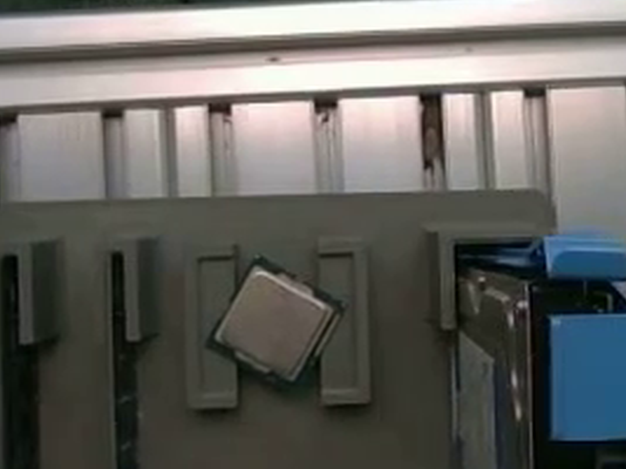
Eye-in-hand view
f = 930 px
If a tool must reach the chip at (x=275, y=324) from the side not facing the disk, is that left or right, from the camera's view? left
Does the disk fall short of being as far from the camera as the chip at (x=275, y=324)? yes
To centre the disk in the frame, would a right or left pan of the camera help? right
